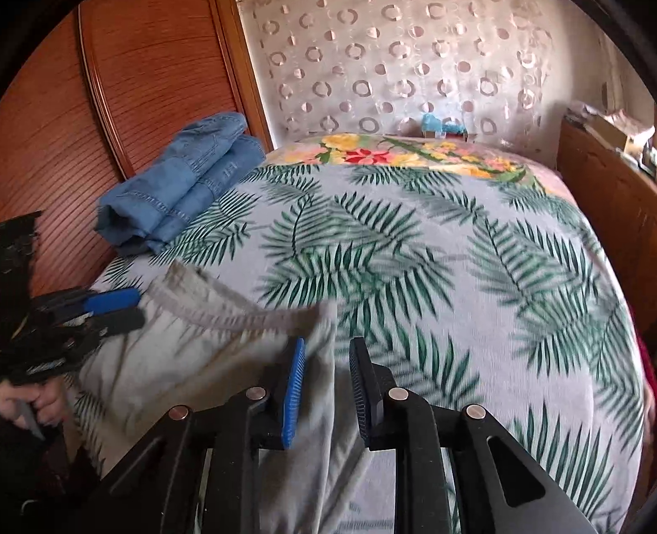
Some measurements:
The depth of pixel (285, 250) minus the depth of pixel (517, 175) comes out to -59.1 cm.
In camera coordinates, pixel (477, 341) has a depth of 14.4 cm.
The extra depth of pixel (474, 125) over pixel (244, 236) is 116.0 cm.
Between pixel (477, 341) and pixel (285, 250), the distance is 18.1 cm.
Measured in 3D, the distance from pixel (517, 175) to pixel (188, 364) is 121.4 cm.
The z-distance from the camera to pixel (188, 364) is 15.0 cm.
